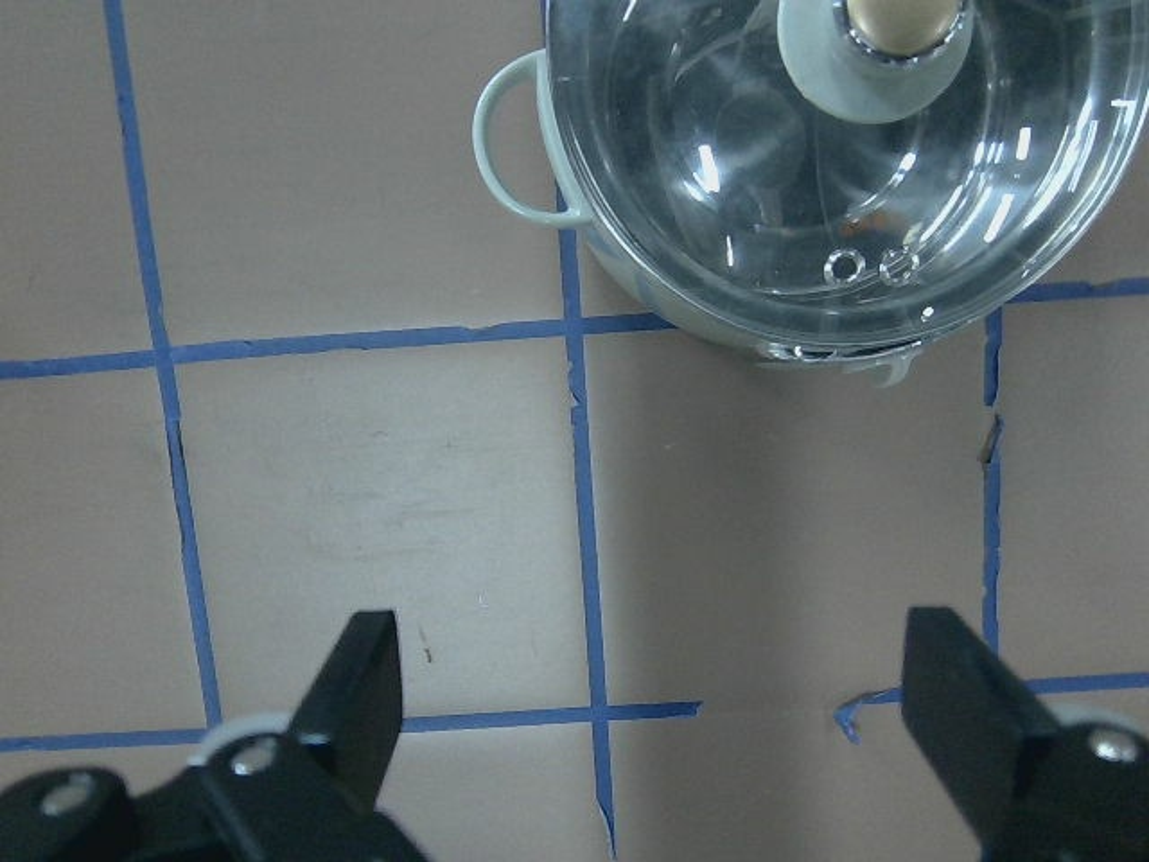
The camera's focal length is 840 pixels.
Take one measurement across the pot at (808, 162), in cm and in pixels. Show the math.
True size ≈ 24.9 cm
Edge pixels: (491, 192), (1113, 192)
Apparent size = 1113 − 491 = 622 px
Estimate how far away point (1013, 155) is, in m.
0.364
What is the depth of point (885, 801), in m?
0.523
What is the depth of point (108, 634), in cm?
50.8
